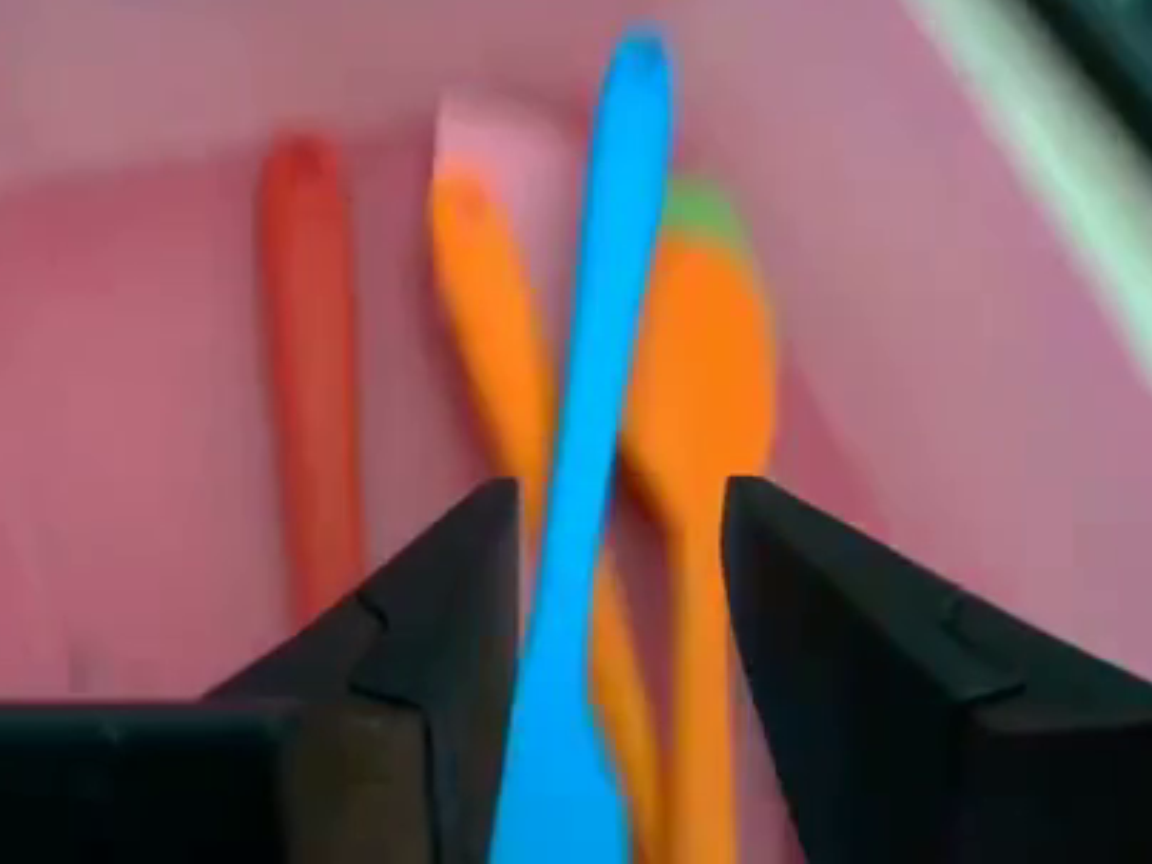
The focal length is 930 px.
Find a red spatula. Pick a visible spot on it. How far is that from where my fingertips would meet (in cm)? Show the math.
Where the fingertips would meet: pixel (620, 514), depth ≈ 10.9 cm
Red spatula: pixel (306, 380), depth ≈ 16.5 cm
Ahead = object depth - fingertip depth = 16.5 - 10.9 = 5.6 cm
Right of the fingertips ≈ -5.0 cm
Down from the fingertips ≈ -1.4 cm
Total distance = √(ahead² + right² + down²) = √(5.6² + (-5.0)² + (-1.4)²) = 7.6 cm
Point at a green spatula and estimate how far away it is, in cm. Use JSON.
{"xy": [700, 209], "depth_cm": 19.4}
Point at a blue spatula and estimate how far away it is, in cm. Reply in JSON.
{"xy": [605, 266], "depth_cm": 17.3}
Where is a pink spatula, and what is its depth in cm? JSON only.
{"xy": [511, 138], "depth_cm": 19.3}
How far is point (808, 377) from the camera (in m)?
0.217
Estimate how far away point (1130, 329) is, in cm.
26.4
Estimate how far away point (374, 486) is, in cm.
17.4
